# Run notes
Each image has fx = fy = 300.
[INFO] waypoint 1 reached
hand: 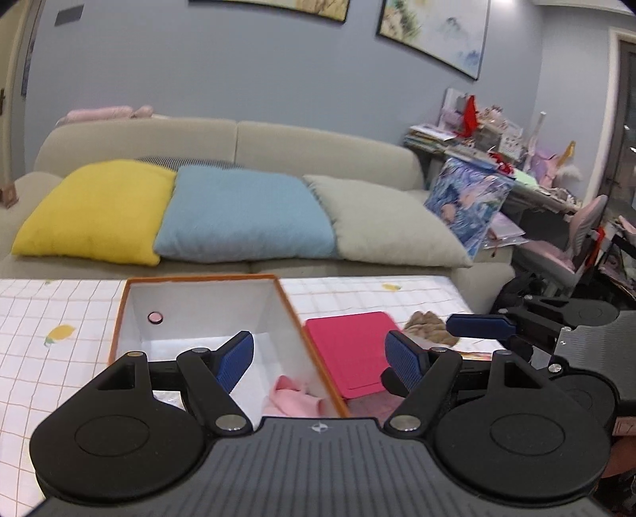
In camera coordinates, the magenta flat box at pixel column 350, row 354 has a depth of 302 mm.
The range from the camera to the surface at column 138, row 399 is 61 mm.
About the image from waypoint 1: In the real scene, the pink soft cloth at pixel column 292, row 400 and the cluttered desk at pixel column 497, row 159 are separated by 1415 mm, point to point.
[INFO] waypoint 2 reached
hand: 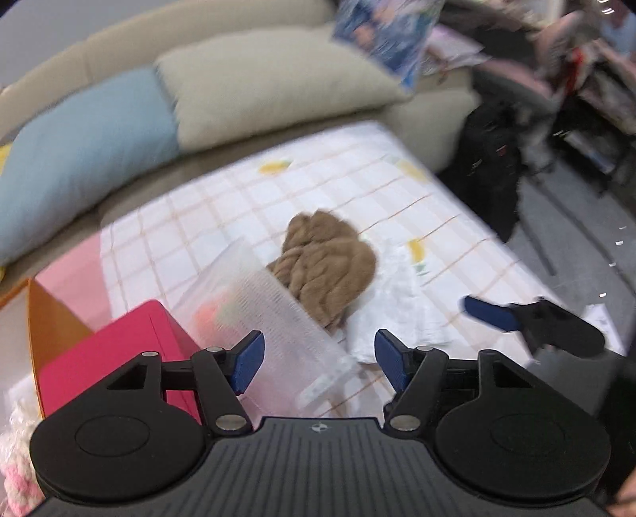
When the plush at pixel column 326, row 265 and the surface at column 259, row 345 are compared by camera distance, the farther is the plush at pixel column 326, row 265.
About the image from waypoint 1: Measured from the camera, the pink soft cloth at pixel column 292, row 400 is 315 mm away.
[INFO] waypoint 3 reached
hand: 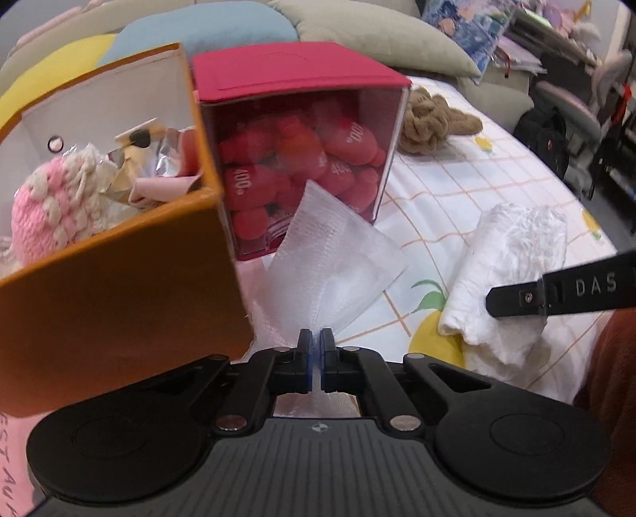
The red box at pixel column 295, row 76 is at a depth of 131 mm.
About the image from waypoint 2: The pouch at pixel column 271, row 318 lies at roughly 217 mm from the camera.
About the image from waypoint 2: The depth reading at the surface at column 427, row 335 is 248 mm.
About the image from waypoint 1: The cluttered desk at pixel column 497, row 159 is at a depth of 1179 mm.
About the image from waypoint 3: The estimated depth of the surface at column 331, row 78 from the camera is 132 mm.
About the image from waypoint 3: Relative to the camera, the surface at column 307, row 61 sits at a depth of 149 mm.
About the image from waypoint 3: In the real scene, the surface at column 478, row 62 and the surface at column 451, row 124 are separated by 609 mm, point to point.
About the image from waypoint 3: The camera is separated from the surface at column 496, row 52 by 587 mm.
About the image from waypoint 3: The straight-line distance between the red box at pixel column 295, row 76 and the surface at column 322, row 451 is 159 mm.
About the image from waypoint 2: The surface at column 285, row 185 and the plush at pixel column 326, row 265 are 191 mm apart.
